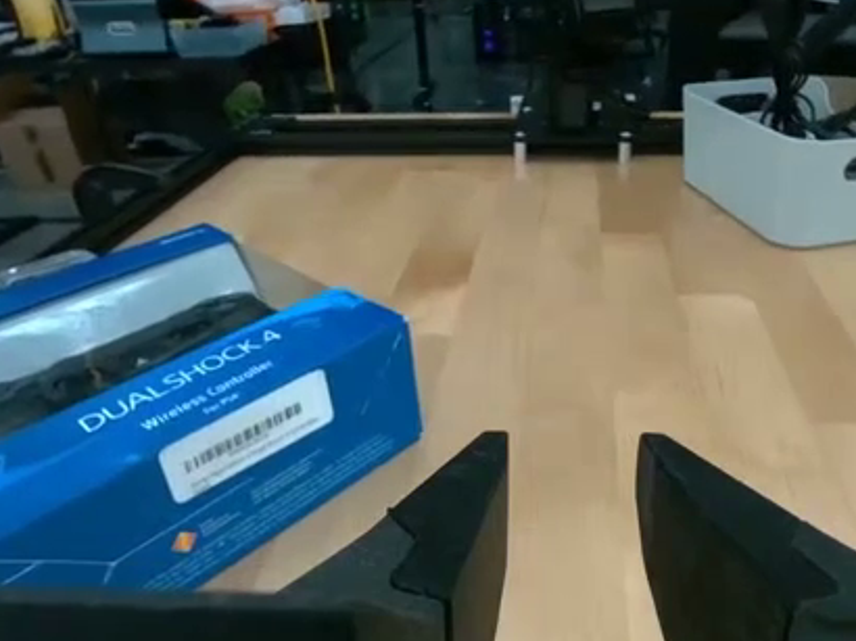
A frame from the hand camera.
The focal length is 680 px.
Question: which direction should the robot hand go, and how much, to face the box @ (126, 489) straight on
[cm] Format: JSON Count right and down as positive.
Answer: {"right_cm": -13.8, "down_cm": 6.4}

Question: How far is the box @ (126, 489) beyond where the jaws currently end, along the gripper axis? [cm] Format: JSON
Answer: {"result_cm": 9.5}

